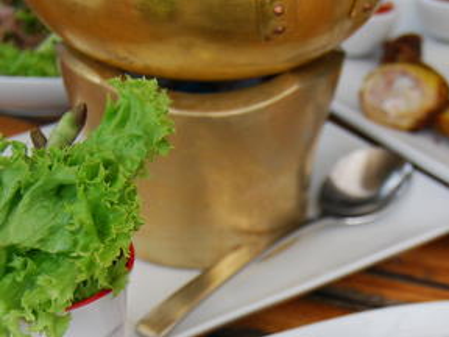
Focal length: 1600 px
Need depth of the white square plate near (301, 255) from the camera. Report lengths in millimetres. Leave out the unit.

843

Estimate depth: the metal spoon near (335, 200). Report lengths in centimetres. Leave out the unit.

86.9

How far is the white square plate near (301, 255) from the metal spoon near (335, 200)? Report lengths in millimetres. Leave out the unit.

44

